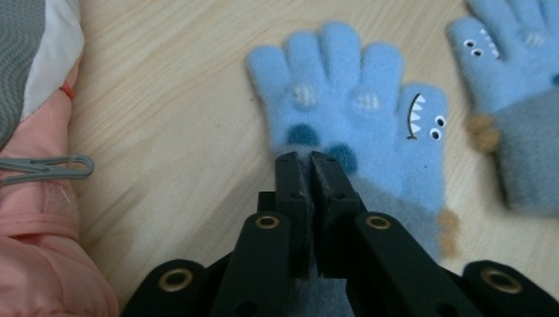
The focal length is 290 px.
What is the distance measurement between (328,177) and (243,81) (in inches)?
2.85

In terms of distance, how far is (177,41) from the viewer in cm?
13.9

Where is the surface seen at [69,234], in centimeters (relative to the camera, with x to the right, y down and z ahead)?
(-6.0, 2.2, 8.1)

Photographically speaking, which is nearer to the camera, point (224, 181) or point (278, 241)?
point (278, 241)

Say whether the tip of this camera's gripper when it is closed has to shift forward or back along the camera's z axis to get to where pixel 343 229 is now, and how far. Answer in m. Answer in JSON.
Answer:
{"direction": "back", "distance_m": 0.038}

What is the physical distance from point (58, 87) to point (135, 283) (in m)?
0.075

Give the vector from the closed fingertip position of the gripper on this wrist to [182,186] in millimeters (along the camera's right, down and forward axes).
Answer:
(-48, 4, 1)

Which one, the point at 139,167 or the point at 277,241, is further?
the point at 139,167

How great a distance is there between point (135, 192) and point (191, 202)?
23 millimetres

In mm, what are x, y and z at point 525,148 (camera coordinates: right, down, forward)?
(101, -4, 116)

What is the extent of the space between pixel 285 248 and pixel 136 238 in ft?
0.238

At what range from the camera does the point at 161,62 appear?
134mm

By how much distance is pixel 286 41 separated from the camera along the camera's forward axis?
0.143 metres

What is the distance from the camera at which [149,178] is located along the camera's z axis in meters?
0.114

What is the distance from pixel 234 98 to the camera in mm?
130

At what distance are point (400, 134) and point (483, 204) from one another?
46mm

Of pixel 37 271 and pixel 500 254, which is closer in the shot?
pixel 37 271

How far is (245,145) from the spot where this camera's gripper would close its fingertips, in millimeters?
29

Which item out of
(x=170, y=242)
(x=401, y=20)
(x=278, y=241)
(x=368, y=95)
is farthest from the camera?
(x=401, y=20)

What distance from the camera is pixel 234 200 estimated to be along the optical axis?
11.4 centimetres

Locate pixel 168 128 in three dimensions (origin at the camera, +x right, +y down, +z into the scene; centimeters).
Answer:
(-4.8, -1.3, 12.2)

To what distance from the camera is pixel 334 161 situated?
0.093 meters

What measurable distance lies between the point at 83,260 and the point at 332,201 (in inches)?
2.75

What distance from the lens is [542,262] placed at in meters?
0.115

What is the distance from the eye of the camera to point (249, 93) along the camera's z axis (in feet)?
0.432

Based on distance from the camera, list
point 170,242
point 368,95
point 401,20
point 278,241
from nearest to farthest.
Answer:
point 278,241
point 170,242
point 368,95
point 401,20

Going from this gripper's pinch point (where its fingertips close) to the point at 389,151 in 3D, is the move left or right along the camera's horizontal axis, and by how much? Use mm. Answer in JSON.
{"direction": "right", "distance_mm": 33}
